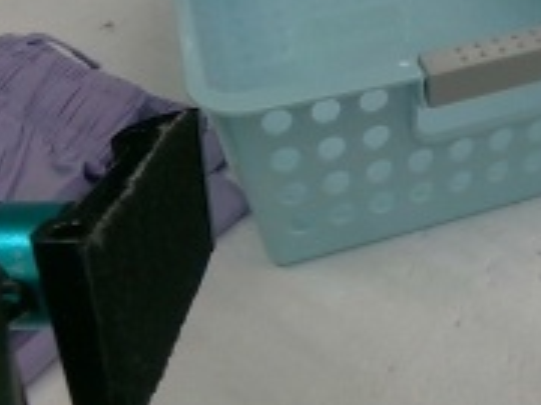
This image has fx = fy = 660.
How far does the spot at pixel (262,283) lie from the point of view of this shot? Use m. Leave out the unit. 0.243
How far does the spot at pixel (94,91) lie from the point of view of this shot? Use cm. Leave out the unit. 29.5
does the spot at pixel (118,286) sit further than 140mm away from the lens no
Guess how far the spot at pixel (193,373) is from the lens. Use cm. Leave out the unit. 22.1
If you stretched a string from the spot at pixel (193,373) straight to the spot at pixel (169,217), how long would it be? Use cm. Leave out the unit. 13.8
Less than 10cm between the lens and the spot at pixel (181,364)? no
